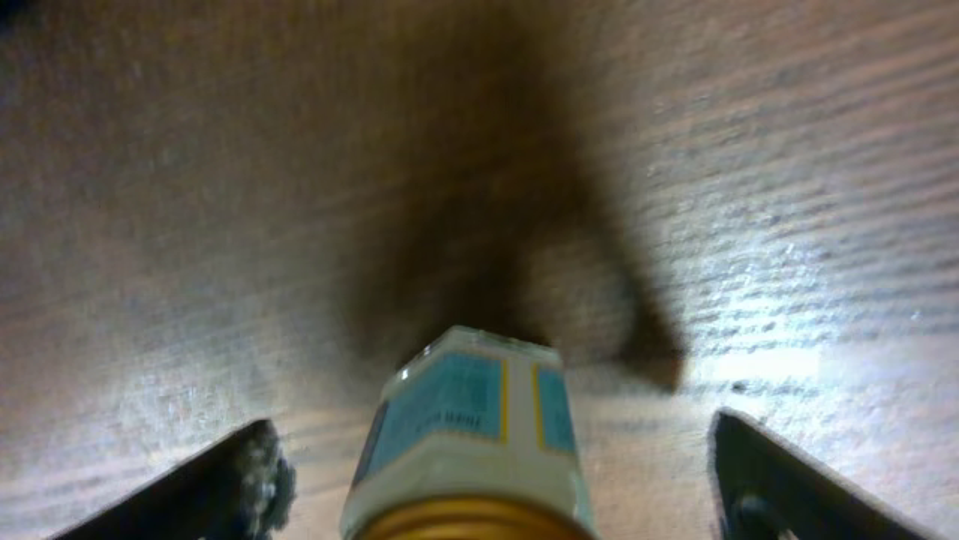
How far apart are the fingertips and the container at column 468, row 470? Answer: Approximately 31 mm.
